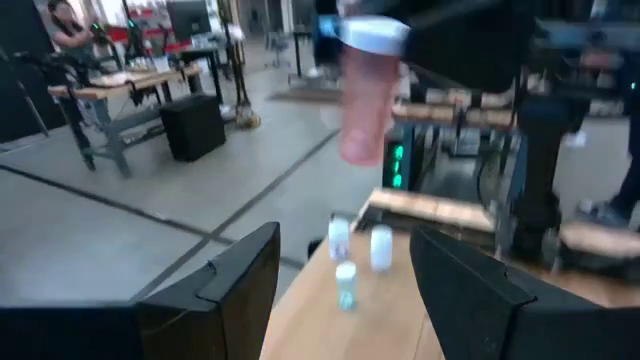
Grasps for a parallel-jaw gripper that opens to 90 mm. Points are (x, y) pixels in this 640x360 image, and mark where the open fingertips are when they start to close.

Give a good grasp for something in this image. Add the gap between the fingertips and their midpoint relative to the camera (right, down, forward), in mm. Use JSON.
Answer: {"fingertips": [[362, 239], [402, 258]], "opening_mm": 75, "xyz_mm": [94, 104, 513]}

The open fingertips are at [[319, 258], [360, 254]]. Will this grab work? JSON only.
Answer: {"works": false, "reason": "misses"}

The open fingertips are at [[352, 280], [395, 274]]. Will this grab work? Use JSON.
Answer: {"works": false, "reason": "finger_hits_object"}

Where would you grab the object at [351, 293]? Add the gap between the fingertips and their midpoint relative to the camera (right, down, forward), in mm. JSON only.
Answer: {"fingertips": [[331, 289], [360, 282]], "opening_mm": 42, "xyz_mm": [34, 143, 449]}

